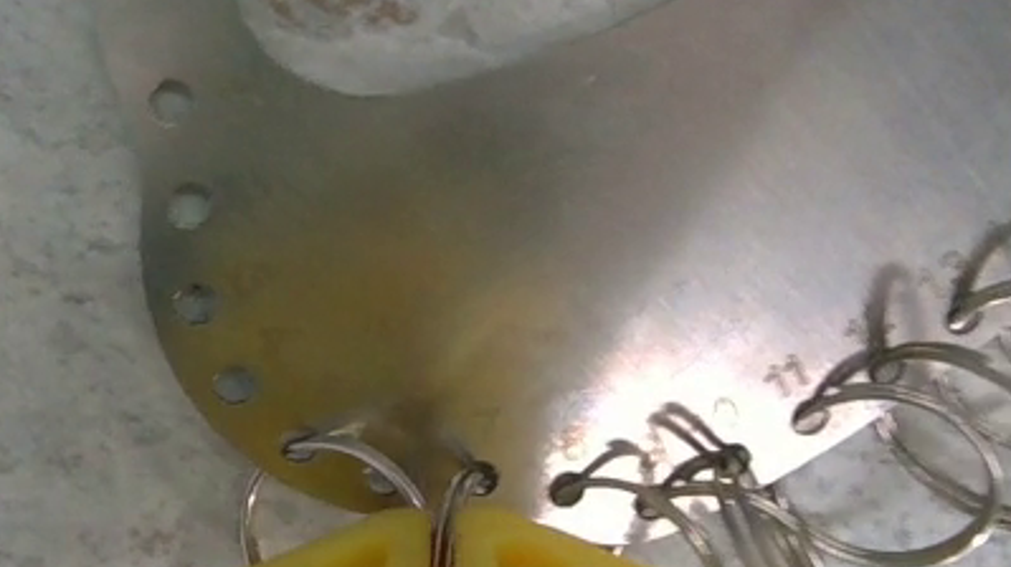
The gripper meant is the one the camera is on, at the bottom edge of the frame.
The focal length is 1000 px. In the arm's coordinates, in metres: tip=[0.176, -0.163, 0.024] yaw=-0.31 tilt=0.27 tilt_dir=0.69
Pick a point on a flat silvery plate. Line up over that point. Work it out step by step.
Flat silvery plate: at (611, 239)
Where the gripper would land: (417, 490)
Gap right in the picture ≈ 0.020 m
Gap up in the picture ≈ 0.027 m
Picture right, in the arm's axes = (cos(yaw), sin(yaw)) = (cos(-0.31), sin(-0.31)) = (0.952, -0.305)
Picture up, in the arm's axes = (-sin(yaw), cos(yaw)) = (0.305, 0.952)
Move = gap right × picture right + gap up × picture up = 0.020 × (0.952, -0.305) + 0.027 × (0.305, 0.952) = (0.027, 0.020) m
New position = tip + move = (0.176, -0.163) + (0.027, 0.020) = (0.203, -0.143) m
Length of the move = √(0.027² + 0.020²) = 0.034 m
Already lined up (within 0.02 m)? 0.034 ≥ 0.02, so no
